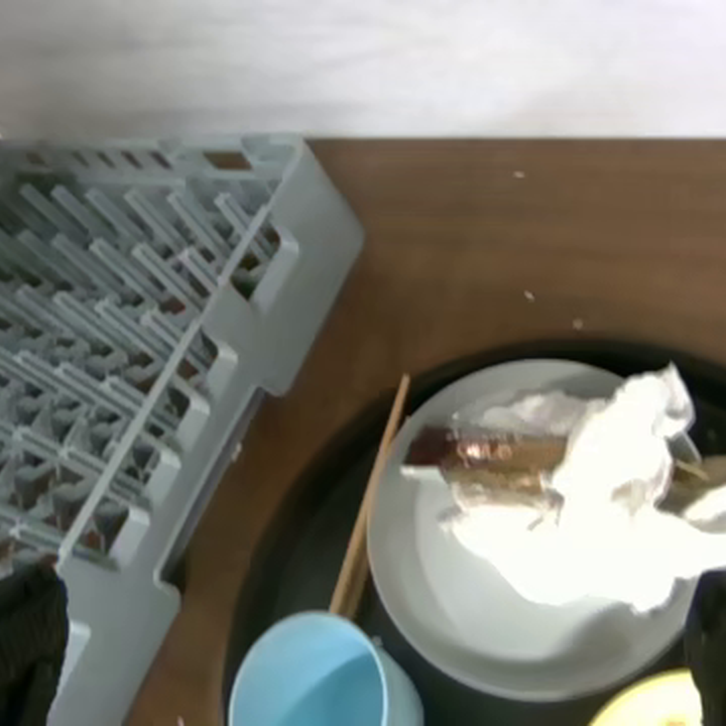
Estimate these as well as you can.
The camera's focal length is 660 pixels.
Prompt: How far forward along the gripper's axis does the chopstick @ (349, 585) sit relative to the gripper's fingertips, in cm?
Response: It's 22.1 centimeters.

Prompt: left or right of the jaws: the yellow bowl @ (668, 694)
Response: Right, that's it.

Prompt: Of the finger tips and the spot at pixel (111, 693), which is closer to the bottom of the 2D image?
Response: The spot at pixel (111, 693) is closer to the bottom edge than the finger tips.

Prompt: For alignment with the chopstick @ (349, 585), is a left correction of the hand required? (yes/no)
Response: Yes

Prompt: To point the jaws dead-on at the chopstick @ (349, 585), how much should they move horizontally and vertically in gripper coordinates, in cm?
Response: Shift 1.5 centimeters to the left and 20.7 centimeters down.

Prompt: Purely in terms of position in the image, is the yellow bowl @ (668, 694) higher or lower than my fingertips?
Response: The yellow bowl @ (668, 694) is lower in the image.

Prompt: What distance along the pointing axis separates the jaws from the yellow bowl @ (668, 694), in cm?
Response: Approx. 11.5 centimeters.

